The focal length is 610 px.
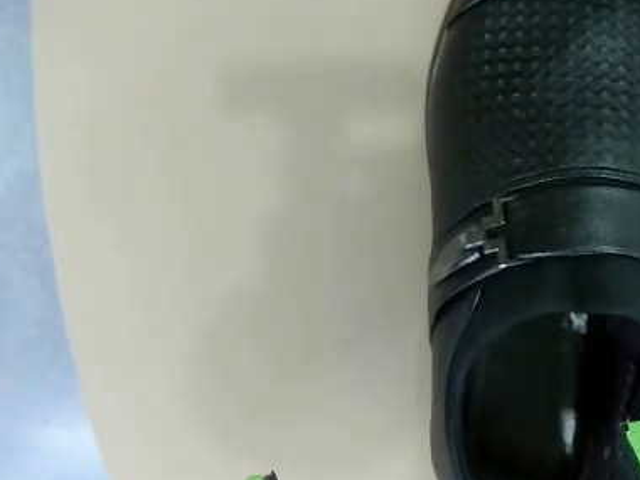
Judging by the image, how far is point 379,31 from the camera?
0.235m

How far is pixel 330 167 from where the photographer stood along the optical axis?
0.251m

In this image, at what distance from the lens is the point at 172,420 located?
29.2 centimetres

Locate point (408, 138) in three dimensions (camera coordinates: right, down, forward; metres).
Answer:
(0.035, -0.042, 0.245)

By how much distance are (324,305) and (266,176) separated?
0.062 m

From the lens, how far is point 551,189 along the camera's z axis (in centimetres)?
17.1

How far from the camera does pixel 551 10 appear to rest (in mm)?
187

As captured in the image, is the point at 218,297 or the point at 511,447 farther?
the point at 218,297

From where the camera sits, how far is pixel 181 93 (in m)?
0.251

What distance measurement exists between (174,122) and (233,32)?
4.5 cm

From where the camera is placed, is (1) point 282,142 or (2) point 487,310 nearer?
(2) point 487,310

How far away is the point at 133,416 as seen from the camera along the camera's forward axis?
0.967 ft

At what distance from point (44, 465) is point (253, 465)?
53.89 inches

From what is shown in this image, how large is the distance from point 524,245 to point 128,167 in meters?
0.175

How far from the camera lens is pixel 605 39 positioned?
0.181 meters

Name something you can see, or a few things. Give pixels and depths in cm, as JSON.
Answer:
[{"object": "buckled shoe", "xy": [554, 192], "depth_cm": 17.0}]

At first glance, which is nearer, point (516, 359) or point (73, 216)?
point (516, 359)

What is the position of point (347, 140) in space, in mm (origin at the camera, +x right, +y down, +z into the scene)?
(11, -41, 248)
